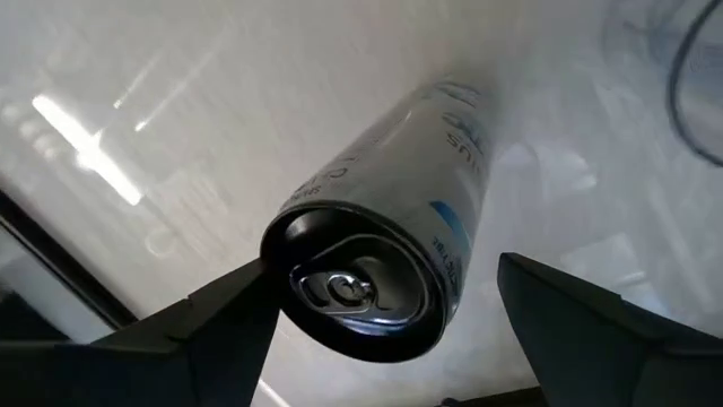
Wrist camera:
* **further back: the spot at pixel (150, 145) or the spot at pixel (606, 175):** the spot at pixel (150, 145)
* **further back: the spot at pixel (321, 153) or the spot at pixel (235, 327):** the spot at pixel (321, 153)
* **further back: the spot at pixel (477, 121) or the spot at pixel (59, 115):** the spot at pixel (59, 115)
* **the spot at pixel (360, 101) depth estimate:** 8.7 inches
